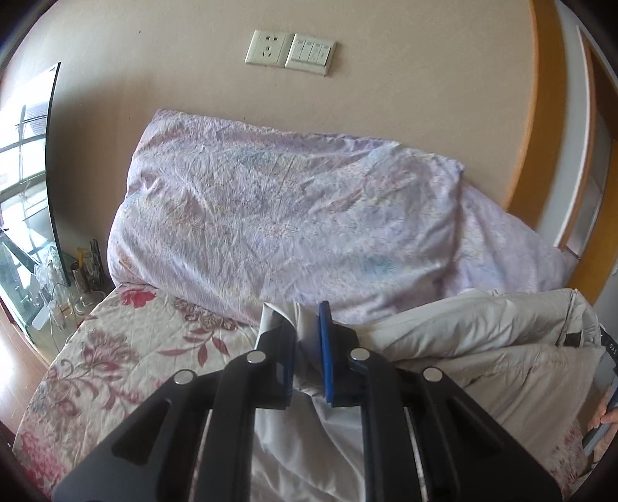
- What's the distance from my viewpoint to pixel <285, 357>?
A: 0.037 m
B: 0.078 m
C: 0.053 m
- B: 0.078 m
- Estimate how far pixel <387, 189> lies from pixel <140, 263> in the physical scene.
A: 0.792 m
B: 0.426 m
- B: 0.426 m
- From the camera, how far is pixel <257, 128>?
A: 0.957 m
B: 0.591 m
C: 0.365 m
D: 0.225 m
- C: 0.365 m
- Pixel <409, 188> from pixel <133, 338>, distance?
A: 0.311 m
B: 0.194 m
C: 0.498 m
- C: 0.498 m
